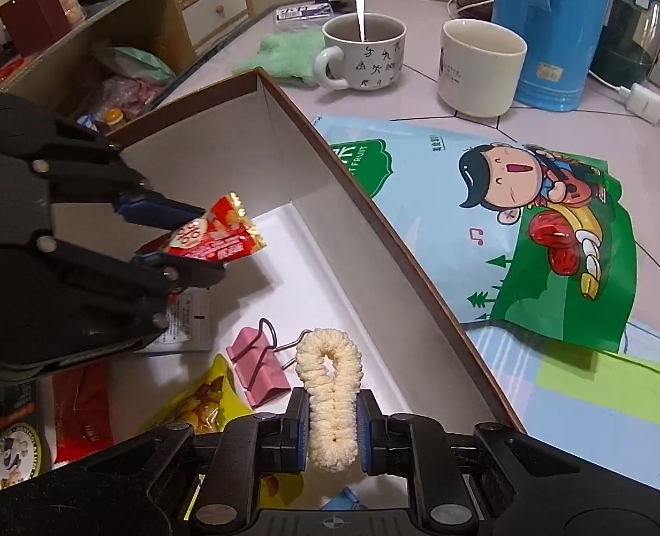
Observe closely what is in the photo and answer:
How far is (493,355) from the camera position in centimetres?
23.2

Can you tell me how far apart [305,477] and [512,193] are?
0.656 ft

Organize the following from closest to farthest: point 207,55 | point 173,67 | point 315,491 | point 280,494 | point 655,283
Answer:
point 280,494, point 315,491, point 655,283, point 207,55, point 173,67

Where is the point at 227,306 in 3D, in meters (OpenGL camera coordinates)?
(-0.066, -0.024, -0.251)

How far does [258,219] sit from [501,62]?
252 mm

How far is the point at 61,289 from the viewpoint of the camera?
0.114m

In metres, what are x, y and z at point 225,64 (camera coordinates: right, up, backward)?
(-0.137, 0.272, -0.469)

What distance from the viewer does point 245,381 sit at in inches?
8.57

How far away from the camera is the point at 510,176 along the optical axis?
22.5cm

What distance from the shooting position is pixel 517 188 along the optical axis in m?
0.217

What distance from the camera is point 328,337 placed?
0.148m

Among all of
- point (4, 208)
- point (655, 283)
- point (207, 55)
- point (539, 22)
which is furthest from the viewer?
point (207, 55)

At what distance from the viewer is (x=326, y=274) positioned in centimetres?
25.6

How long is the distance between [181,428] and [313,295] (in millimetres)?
166

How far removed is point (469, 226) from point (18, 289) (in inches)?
8.64

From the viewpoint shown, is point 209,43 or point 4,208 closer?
point 4,208

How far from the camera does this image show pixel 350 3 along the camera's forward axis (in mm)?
516

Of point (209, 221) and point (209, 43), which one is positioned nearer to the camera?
point (209, 221)

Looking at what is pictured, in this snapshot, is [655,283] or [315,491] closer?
[315,491]

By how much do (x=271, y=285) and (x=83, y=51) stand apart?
1.202 meters

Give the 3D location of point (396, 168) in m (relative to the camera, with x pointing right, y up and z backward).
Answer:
(0.045, 0.068, -0.263)

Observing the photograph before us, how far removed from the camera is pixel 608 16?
0.367m

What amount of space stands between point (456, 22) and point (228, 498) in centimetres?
41.9
